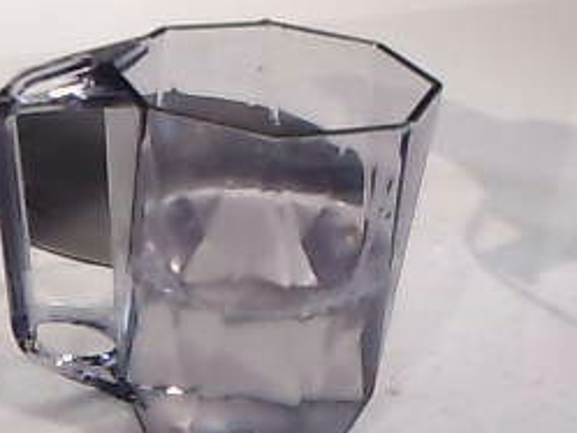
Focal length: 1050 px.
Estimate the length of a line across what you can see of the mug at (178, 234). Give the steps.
Physical size ≈ 10.9 cm
Endpoints: (137, 420), (226, 25)
Size in the image = √((226 − 137)² + (420 − 25)²) = 405 px
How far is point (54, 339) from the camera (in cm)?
28.8
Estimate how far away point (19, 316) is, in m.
0.28
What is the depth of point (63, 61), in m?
0.55
